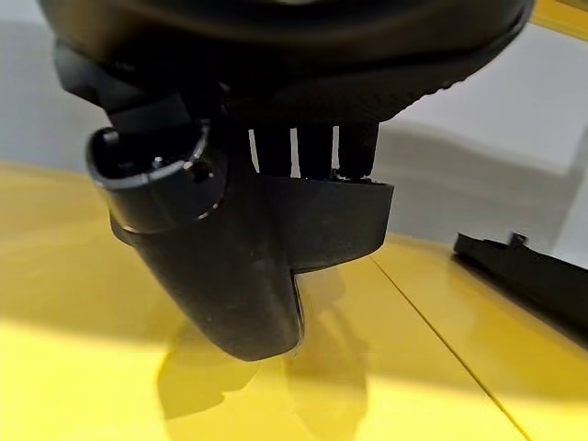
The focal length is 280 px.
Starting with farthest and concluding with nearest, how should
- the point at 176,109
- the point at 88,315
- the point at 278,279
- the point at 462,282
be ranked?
the point at 462,282, the point at 88,315, the point at 278,279, the point at 176,109

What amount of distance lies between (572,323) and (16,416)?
292mm

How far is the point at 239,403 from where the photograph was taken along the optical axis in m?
0.088

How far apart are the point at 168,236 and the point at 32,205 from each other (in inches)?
11.87

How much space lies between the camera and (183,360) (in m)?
0.101

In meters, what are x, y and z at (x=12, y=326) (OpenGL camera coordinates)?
(-0.104, -0.036, -0.101)

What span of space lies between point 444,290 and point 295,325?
0.189 m

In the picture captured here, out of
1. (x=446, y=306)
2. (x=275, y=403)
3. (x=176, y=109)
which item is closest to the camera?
(x=176, y=109)

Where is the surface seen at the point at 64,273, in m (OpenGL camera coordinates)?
(-0.121, -0.023, -0.147)

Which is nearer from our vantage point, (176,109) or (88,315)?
(176,109)

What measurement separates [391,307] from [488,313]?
0.078 meters

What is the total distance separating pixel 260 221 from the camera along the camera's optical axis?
62 millimetres

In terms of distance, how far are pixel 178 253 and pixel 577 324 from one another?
0.258 m

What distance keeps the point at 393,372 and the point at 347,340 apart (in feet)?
0.078

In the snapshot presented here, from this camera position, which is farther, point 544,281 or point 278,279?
point 544,281

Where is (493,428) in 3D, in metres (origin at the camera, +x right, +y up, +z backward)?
(0.070, -0.069, -0.096)

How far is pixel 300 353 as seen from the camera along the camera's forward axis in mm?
117

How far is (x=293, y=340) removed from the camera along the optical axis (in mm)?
82

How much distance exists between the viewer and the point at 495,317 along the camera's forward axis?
0.624ft

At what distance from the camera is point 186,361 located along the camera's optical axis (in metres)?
0.101

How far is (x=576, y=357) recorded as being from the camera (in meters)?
0.155

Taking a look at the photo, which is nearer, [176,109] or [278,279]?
[176,109]

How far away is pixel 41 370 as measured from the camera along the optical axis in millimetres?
86
